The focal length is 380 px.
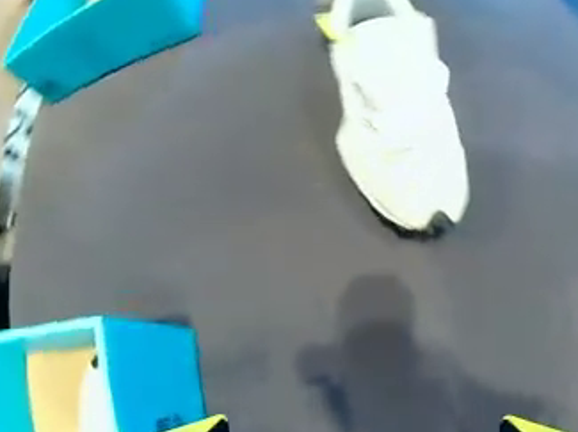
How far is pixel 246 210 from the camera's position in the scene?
1.292ft

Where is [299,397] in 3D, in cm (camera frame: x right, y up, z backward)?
(0.5, -16.6, -32.0)

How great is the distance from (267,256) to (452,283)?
0.593 feet

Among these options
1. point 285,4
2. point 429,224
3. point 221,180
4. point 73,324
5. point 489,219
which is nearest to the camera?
point 73,324

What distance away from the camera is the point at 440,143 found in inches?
11.59

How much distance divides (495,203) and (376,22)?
0.217 m

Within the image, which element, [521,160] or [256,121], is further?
[256,121]

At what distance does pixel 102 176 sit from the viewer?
0.462 meters

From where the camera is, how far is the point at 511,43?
1.315 feet

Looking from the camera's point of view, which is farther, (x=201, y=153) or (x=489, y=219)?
(x=201, y=153)

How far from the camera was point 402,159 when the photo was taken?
30.1cm

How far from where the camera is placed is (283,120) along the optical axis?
1.384 feet

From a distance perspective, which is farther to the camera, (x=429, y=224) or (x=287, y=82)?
(x=287, y=82)

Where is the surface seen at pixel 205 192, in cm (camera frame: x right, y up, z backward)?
(-9.3, 2.7, -41.3)

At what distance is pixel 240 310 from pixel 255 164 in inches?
6.13

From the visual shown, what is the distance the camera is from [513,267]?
0.313 m

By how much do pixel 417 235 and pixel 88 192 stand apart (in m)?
0.417

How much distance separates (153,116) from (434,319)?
1.383 ft

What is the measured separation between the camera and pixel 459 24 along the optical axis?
42.6 cm

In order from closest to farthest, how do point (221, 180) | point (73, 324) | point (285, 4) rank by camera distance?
point (73, 324) → point (221, 180) → point (285, 4)

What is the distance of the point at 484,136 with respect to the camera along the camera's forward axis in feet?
1.195

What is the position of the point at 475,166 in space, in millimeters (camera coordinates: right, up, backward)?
(190, 57, -355)

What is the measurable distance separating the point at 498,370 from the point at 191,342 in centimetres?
30.1
